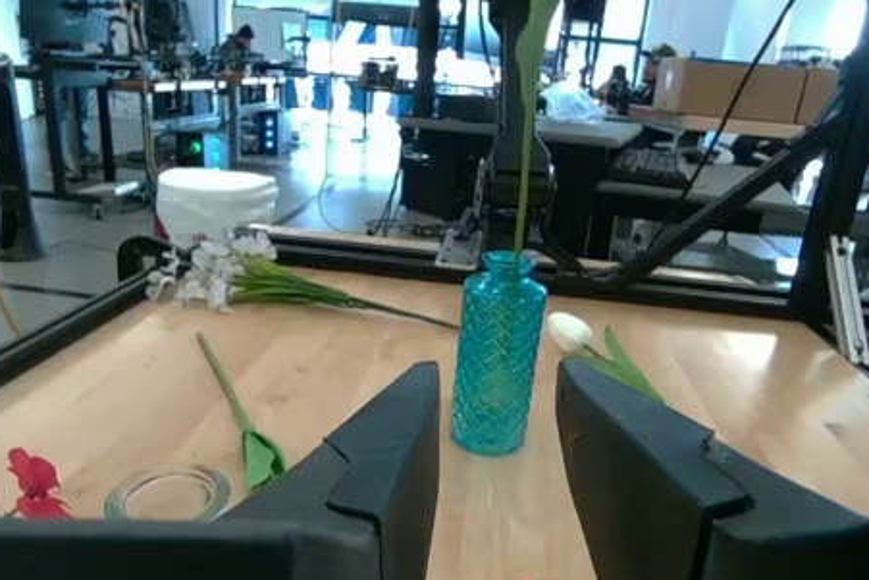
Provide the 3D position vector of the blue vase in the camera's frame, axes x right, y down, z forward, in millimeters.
(41, 4, 391)

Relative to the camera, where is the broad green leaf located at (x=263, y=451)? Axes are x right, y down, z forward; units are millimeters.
(-108, 98, 379)

